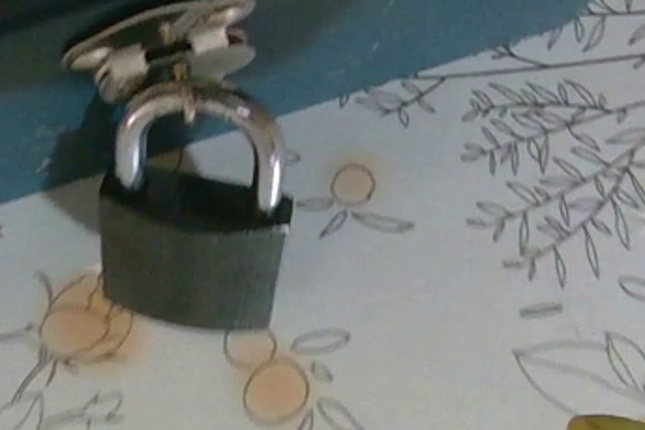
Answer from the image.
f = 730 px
Operator: Should the padlock be moved right or left so that it lands in the horizontal middle of the photo?
(a) left (b) right
Robot: (b)
Operator: Is the padlock too wide to be grasped by fingers that can open only to 4.4 cm?
(a) No (b) Yes
Robot: (a)
